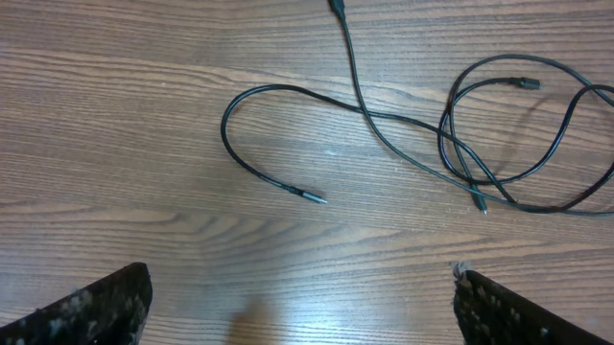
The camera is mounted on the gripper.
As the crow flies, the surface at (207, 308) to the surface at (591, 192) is 46.7cm.
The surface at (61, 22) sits 32.5cm from the camera.
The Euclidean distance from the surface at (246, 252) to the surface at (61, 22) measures 31.3cm.
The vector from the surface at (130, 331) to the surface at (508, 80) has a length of 40.6cm.
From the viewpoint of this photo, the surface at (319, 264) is 35.7cm away.
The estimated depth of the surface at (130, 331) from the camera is 8.5cm.
